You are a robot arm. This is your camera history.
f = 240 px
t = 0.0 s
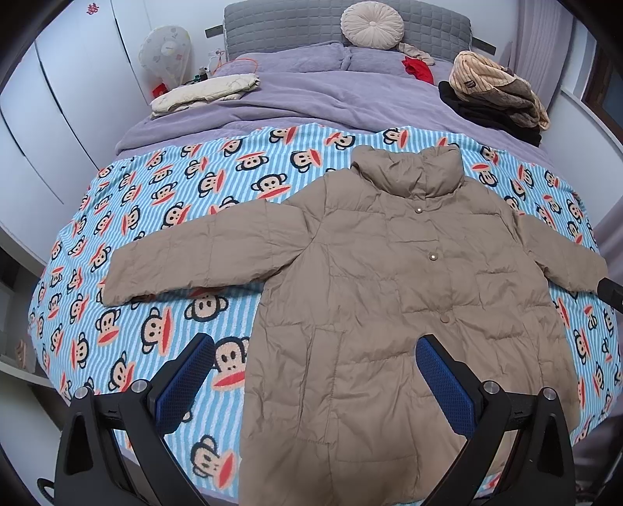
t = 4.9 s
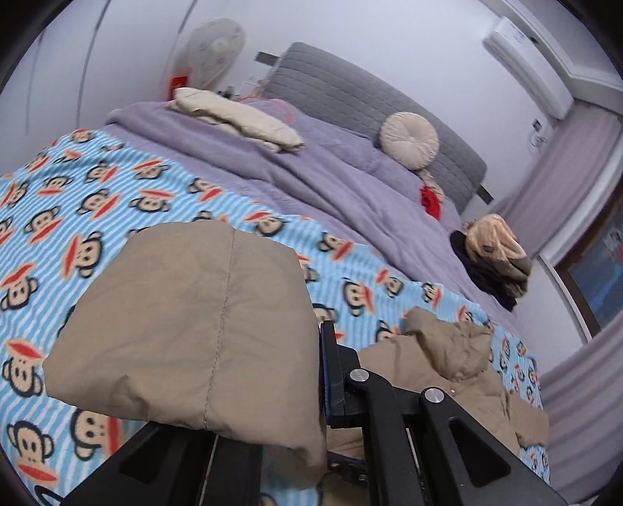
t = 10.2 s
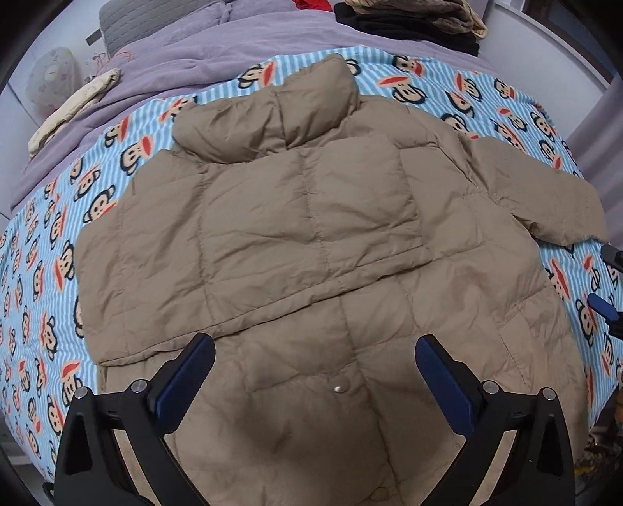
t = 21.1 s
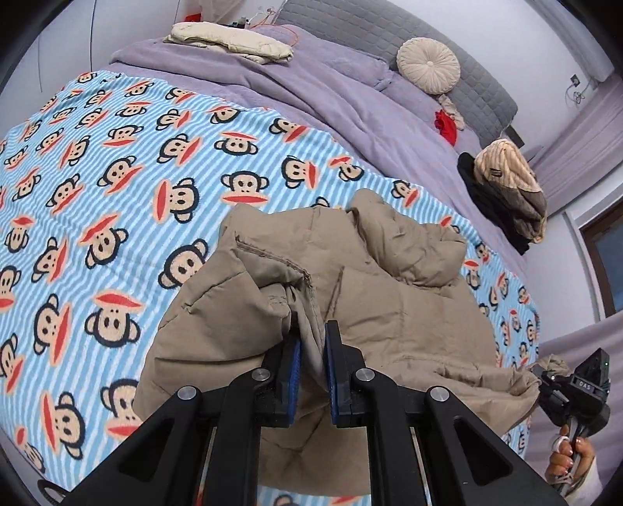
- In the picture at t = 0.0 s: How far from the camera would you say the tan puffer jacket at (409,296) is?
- about 12.6 inches
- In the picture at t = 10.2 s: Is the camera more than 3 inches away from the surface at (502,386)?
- yes
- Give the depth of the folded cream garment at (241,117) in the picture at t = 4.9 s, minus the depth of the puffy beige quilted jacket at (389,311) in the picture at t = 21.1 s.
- 11.7 inches
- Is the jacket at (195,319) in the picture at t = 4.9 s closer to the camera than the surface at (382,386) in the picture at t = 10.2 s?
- yes
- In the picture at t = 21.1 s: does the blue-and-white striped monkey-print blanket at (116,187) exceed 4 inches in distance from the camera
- yes
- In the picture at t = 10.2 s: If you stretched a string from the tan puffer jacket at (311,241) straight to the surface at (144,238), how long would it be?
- about 6.3 inches
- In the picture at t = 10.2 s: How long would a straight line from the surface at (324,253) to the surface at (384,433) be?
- about 5.9 inches
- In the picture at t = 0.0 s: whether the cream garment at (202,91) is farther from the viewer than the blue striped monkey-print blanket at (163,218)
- yes
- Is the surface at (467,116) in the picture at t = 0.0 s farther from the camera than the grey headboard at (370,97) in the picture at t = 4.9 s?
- no
